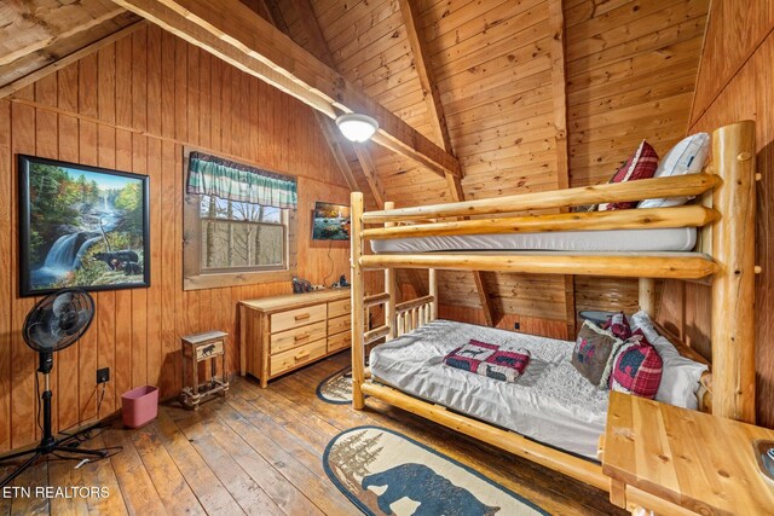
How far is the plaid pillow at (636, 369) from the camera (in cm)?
147.1
